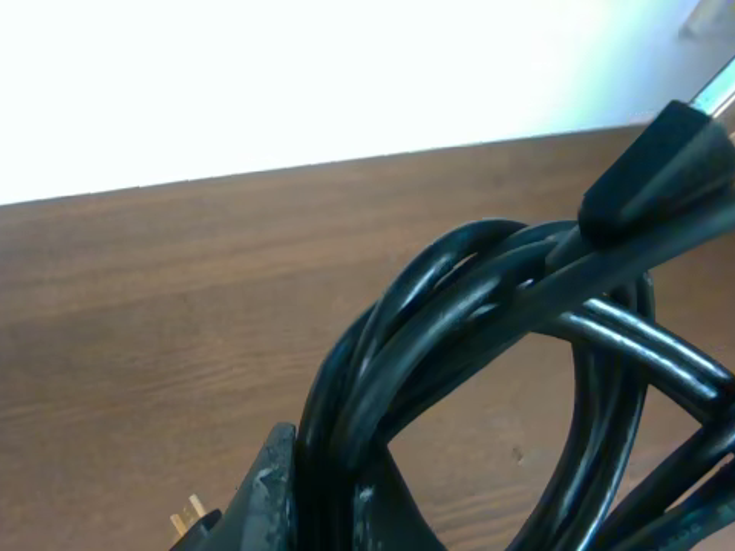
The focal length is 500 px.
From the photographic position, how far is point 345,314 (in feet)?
1.542

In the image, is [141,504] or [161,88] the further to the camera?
[161,88]

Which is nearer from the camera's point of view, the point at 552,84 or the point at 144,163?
the point at 144,163

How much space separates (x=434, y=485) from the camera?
39.0 cm

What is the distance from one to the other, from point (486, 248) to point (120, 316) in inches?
16.68

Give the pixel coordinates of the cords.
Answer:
(489, 352)

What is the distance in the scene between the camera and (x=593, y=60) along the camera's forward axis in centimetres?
60.6

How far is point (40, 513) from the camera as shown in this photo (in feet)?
1.098

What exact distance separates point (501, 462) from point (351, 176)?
34.4cm

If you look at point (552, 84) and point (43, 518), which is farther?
point (552, 84)

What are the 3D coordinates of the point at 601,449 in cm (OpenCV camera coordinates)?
(4.3, 3.2, 9.4)

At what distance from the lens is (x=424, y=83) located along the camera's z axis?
1.797 ft

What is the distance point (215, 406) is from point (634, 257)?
382mm

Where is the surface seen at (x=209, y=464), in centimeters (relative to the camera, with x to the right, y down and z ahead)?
(-12.2, 14.5, 37.2)

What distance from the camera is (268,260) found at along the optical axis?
0.494 meters

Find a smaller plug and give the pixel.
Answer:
(190, 518)

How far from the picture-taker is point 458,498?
0.387 meters

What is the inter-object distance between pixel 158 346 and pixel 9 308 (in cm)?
14.0

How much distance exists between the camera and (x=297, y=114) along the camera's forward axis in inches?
20.64
